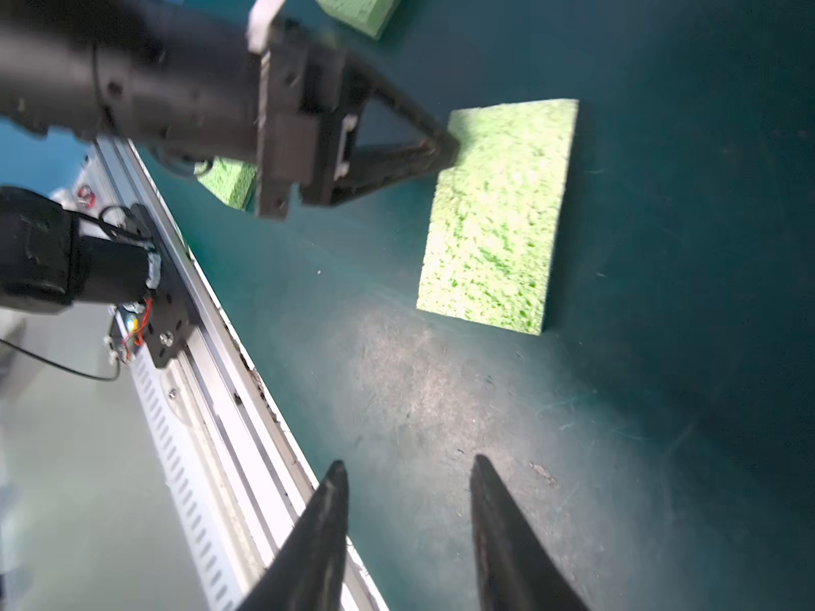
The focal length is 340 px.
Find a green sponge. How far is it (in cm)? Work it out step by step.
Pixel: (499, 194)
Edges: (478, 322), (513, 103)
Size in pixels = √((513 - 478)² + (322 - 103)²) = 222 px
Real size ≈ 11.4 cm
Depth = focal length × real size / size in pixels = 340 × 11.4 / 222 = 17.5 cm
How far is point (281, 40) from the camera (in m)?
0.126
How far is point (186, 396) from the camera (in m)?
0.322
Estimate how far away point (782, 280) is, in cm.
14.4
